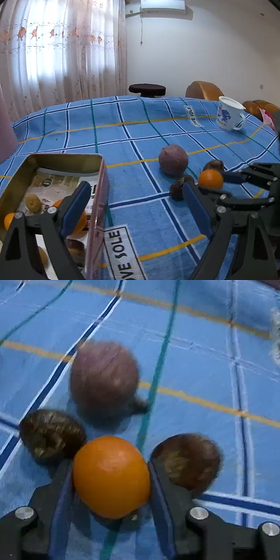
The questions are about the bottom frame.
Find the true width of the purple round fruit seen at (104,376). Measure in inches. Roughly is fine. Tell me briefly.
Roughly 2 in.

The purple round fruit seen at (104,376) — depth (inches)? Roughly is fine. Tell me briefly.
Close to 6 in.

